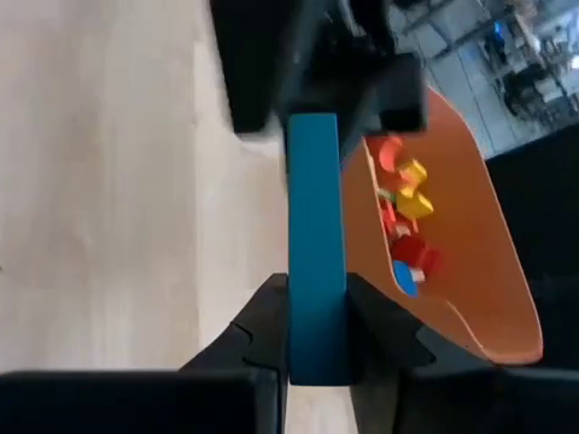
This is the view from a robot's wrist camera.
Q1. How far from pixel (509, 347) is pixel (574, 211) in centimetres? Just the number.
A1. 114.4

Q2. i need the depth for pixel (492, 107)
(in centimetres) Just the number.
A2. 455.1

Q3. Is pixel (91, 412) more in the foreground than pixel (451, 57)? Answer yes or no.
A3. Yes.

Q4. Straight-line distance, pixel (492, 107) to pixel (204, 127) in centimetres? Just the number.
A4. 499.6

Q5. How much distance separates the camera from pixel (229, 271) in centimetres? Just the number.
A5. 29.4

Q6. How far does the camera sit from pixel (509, 347) in centimetres? Just the number.
A6. 37.6

